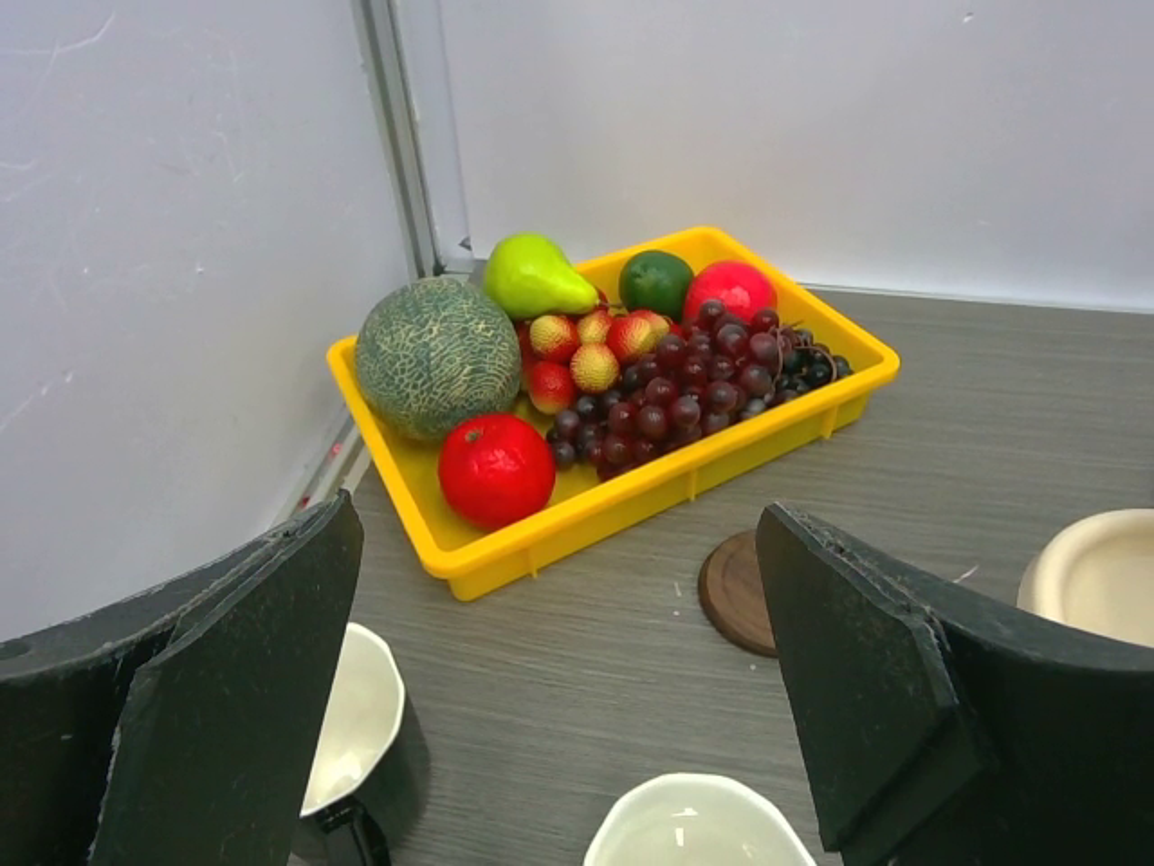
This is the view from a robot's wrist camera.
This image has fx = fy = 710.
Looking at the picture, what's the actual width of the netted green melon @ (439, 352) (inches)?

~4.5 in

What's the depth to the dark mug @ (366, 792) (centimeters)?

~28.1 cm

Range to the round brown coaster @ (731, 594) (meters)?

~0.434 m

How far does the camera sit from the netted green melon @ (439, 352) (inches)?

~18.4 in

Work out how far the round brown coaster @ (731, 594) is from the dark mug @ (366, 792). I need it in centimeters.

~24.0 cm

